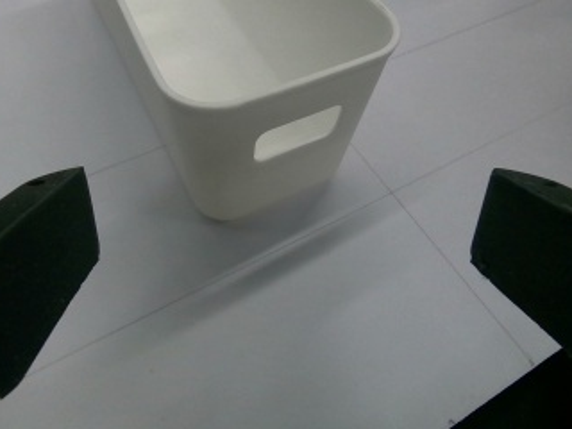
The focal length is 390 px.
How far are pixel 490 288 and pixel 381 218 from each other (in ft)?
0.21

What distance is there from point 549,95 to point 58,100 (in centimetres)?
33.4

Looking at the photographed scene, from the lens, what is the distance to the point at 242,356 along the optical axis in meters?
0.18

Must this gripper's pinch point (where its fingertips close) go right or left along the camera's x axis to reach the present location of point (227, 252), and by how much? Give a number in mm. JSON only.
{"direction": "left", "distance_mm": 28}

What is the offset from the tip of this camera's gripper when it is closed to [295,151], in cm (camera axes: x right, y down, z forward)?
(0.7, -2.5, 7.1)

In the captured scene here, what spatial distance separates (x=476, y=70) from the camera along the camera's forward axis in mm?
287

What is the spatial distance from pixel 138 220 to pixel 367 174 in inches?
5.30

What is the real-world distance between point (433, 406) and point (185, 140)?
0.16 meters

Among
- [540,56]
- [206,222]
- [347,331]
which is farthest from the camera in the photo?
[540,56]

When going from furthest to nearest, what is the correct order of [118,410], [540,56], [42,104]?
[540,56] → [42,104] → [118,410]

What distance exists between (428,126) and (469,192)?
0.170 ft

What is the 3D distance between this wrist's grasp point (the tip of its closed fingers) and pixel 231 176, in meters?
0.07

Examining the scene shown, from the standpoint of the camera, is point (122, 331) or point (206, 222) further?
point (206, 222)

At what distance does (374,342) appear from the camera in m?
0.19

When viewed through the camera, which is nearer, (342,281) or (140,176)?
(342,281)

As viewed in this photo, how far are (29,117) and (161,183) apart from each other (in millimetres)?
104

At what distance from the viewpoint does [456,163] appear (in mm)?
244

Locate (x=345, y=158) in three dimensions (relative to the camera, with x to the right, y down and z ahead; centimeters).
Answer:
(3.6, -3.4, 23.9)

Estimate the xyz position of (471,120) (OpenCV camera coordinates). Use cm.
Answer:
(12.1, -6.2, 26.3)

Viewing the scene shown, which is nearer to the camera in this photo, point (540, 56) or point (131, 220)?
point (131, 220)

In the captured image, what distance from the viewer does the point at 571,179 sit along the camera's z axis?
24.6 cm

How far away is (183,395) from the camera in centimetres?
16.8

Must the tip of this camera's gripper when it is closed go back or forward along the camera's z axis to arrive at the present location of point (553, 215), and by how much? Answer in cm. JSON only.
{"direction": "back", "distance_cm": 3.7}

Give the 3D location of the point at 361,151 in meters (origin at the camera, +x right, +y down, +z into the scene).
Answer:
(0.046, -0.039, 0.243)

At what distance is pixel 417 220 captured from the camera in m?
0.22

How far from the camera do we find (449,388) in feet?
0.59

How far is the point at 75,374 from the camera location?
0.549 ft
